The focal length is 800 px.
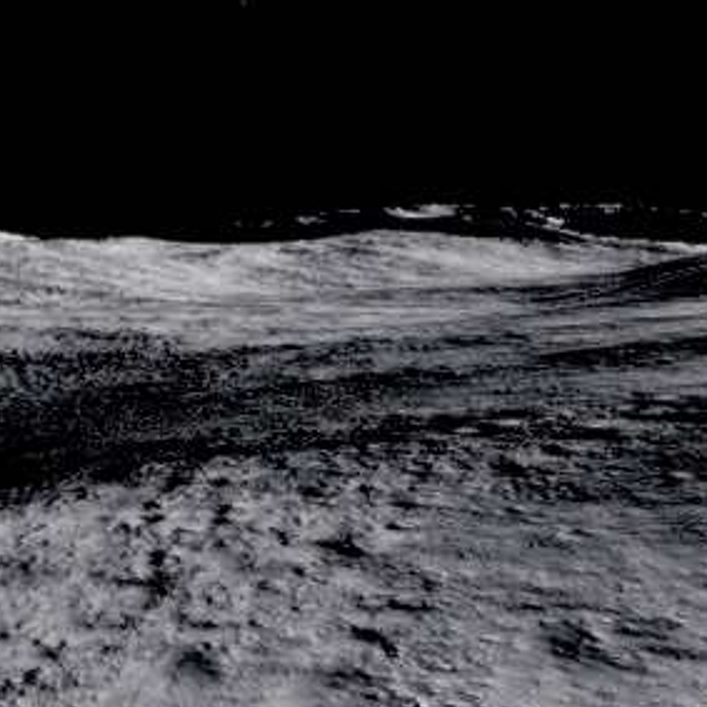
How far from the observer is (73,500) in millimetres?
24023

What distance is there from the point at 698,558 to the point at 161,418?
36.4 m

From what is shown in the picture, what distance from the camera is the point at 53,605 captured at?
11936mm

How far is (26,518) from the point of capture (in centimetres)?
2202

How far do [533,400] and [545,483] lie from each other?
12.3m

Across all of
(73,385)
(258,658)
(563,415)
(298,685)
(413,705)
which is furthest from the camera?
(73,385)

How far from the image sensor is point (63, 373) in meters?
75.0

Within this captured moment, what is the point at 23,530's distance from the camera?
64.9ft

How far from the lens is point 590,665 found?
7.53 meters

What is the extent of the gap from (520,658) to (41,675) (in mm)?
5574

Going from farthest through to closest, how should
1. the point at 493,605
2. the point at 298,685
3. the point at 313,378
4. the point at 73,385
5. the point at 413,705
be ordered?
the point at 73,385 → the point at 313,378 → the point at 493,605 → the point at 298,685 → the point at 413,705

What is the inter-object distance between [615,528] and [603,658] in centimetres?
500

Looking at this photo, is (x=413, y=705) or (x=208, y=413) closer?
(x=413, y=705)

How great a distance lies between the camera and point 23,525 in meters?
20.7

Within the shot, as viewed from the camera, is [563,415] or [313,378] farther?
[313,378]

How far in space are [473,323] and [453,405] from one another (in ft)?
152

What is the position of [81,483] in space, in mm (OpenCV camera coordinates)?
(-9756, 4790, 28071)

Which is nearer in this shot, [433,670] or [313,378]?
[433,670]

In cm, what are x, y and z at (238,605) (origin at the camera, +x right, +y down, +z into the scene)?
(-161, 358, 1076)

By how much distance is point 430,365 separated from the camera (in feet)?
151

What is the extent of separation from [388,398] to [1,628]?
25914mm

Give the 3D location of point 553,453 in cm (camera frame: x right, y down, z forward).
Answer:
(477, 251, 1905)

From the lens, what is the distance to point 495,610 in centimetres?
940
